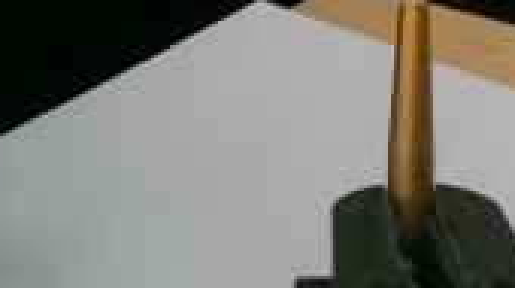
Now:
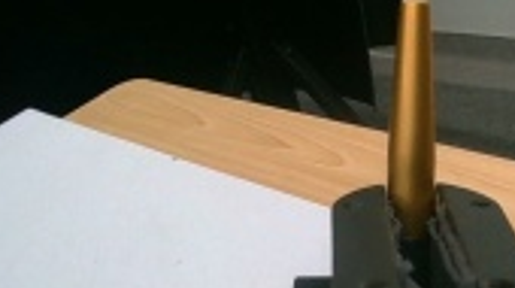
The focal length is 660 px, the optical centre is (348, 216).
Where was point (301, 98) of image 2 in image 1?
hidden
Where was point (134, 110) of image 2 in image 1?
[352, 11]
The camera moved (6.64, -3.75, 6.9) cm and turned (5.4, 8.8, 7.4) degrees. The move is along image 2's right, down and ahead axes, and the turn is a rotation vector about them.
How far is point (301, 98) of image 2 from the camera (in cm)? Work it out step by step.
Match in image 1: hidden, so can't triangulate
Depth by eye ≈ 160.2 cm
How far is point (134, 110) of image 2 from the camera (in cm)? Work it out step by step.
Match in image 1: (352, 11)
Lens distortion: small
With the camera's turn undone = (352, 11) rotated by (-5.4, -8.8, -7.4) degrees = (229, 83)
Parallax in x = 229 - 134 = 95 px
Pixels from centre = 229 - 348 = -119 px
Depth = (focal length * move right - pixels from centre * move ahead) / parallax = (660 * 6.64 - (-119) * 6.9) / 95 = (4382.4 - (-821.1)) / 95 = 5203.5 / 95 = 54.8 cm
